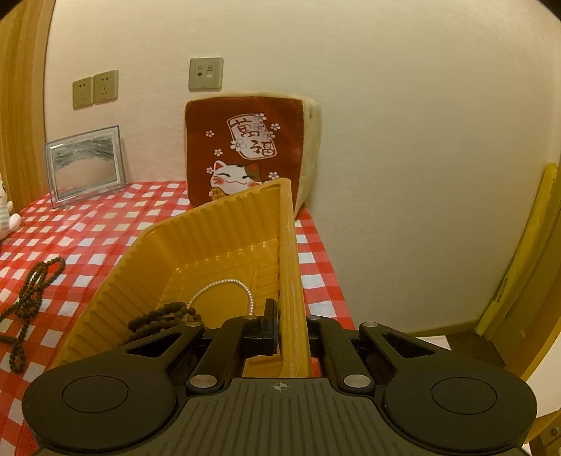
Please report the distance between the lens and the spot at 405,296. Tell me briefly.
It's roughly 0.980m from the lens.
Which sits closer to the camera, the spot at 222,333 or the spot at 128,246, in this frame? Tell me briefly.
The spot at 222,333 is nearer the lens.
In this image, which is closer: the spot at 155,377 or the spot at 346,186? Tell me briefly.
The spot at 155,377 is nearer.
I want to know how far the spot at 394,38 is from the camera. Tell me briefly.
It's about 0.492m away.
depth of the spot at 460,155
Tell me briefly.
I'd estimate 0.676m.
